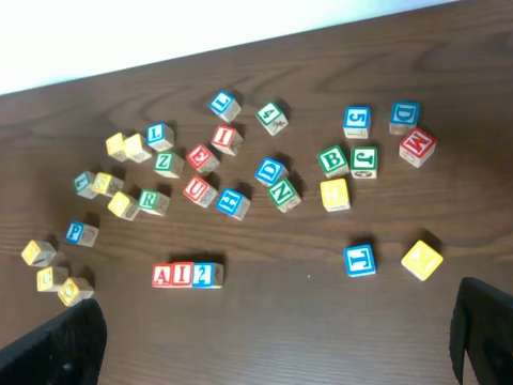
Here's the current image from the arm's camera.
the blue block seen at x=360, y=265 depth value = 0.38 meters
the yellow block seen at x=333, y=187 camera depth = 0.42 meters
required jaw opening for the blue block seen at x=360, y=265 = 0.03 meters
straight-line distance the blue block seen at x=360, y=265 to the yellow block seen at x=333, y=187 = 0.10 meters
